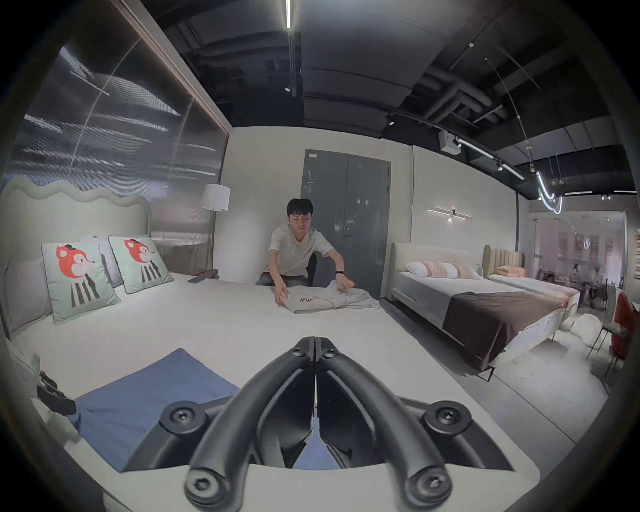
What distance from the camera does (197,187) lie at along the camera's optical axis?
2094 mm

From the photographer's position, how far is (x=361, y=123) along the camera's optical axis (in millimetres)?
2465

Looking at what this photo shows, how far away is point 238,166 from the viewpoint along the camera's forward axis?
266.9cm

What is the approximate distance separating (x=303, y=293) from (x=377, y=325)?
0.51 metres

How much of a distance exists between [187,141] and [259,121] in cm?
146.4

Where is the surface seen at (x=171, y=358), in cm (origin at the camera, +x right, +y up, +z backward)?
(-42.3, -28.9, -38.0)

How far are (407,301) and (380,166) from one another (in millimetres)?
2169

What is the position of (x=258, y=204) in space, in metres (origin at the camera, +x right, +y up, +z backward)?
(-0.948, 0.811, -2.738)

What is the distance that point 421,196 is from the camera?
288.7 cm

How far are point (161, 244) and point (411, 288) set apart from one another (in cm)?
299.5

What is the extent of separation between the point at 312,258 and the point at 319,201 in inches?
49.27

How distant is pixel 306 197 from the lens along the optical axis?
280.2 centimetres

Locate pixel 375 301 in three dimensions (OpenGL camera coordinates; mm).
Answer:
(324, -261, -1066)

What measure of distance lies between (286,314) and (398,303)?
2.32 m

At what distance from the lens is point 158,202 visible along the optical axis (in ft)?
4.61

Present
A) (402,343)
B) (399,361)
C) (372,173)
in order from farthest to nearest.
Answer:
(372,173), (402,343), (399,361)

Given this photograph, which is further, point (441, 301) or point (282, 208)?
point (282, 208)

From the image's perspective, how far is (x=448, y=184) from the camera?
2.90 m

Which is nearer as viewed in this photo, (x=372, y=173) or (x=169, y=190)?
(x=169, y=190)

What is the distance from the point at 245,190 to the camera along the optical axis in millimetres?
2706

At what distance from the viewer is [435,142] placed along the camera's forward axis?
2.85m

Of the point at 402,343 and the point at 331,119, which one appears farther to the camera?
the point at 331,119

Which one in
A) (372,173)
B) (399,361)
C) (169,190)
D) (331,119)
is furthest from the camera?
(372,173)
